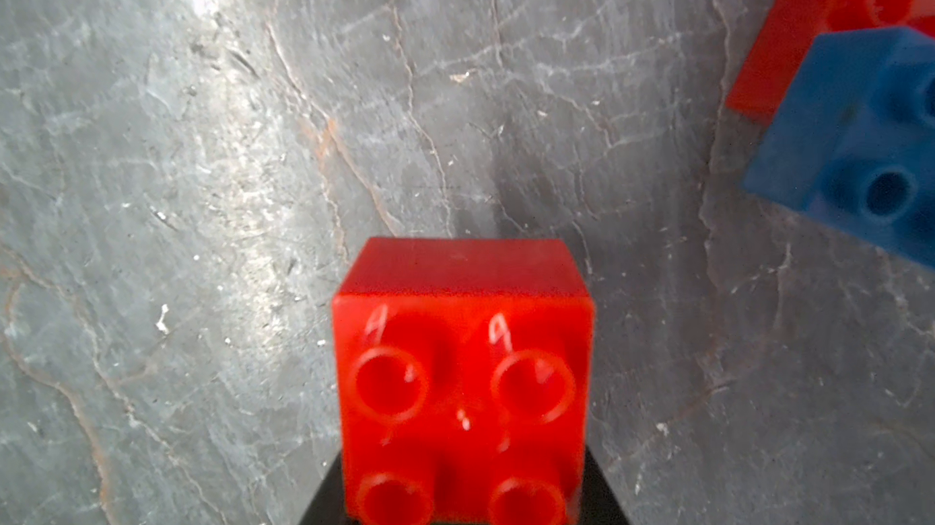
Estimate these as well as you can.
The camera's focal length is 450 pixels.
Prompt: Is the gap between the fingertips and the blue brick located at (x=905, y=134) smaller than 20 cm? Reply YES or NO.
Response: YES

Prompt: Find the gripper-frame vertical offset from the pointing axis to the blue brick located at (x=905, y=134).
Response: 6.2 cm up

